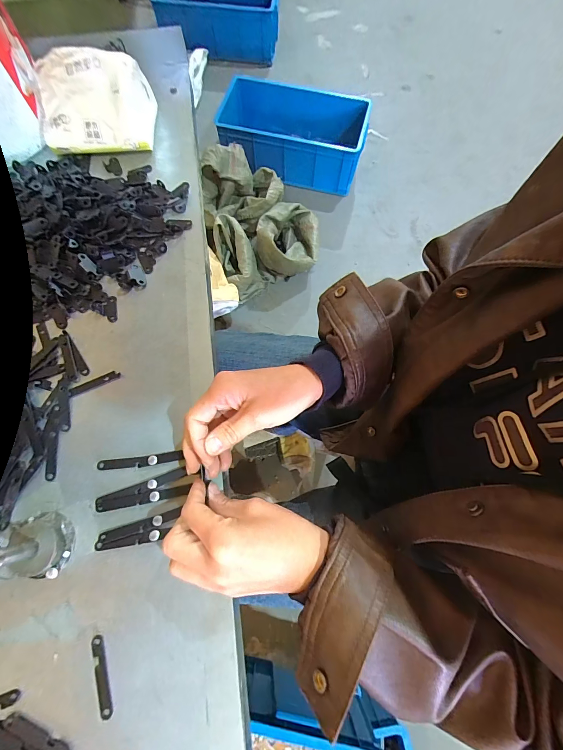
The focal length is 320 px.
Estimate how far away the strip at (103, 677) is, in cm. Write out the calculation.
Edge pixels: (96, 635), (107, 720)
True size ≈ 6.5 cm
Size in the image = √((107 - 96)² + (720 - 635)²) = 86 px
Depth = focal length × true size / size in the image = 320 × 6.5 / 86 = 24.2 cm
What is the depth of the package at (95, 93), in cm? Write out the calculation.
Edge pixels: (39, 101), (156, 101)
True size ≈ 13.5 cm
Size in the image = 156 - 39 = 117 px
Depth = focal length × true size / size in the image = 320 × 13.5 / 117 = 36.9 cm
